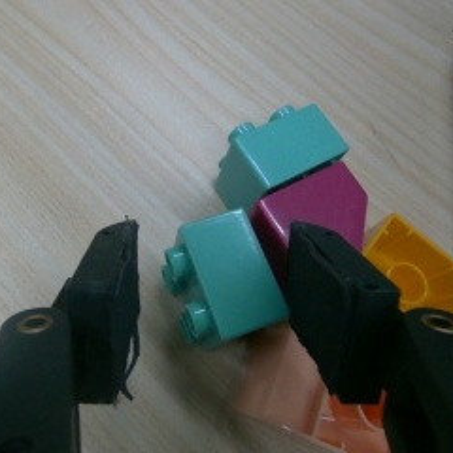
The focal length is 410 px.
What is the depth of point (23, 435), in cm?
4.5
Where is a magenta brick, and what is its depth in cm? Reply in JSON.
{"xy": [318, 202], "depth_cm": 11.6}
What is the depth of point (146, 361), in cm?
12.5
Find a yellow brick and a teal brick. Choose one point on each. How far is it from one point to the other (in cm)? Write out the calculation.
Yellow brick: pixel (416, 270), depth ~ 12.2 cm
Teal brick: pixel (233, 274), depth ~ 10.5 cm
Difference in the image plane ~ 5.7 cm
Depth difference = 12.2 - 10.5 = 1.7 cm
Distance = sqrt(difference in the image plane**2 + depth difference**2) = sqrt(5.7**2 + 1.7**2) = 5.9 cm
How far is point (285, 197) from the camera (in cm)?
11.5
